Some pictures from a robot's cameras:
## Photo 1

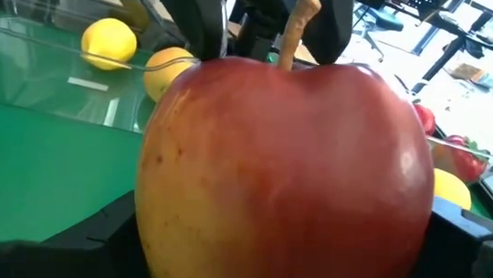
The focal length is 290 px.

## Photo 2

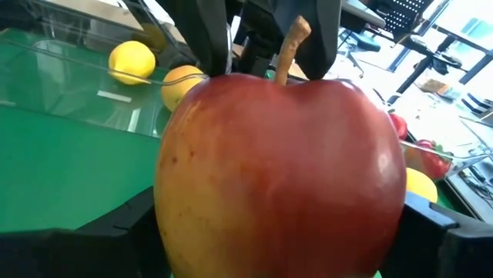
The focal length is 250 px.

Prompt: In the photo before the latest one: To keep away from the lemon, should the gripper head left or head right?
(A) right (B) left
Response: (A)

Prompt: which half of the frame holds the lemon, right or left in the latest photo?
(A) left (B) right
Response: (A)

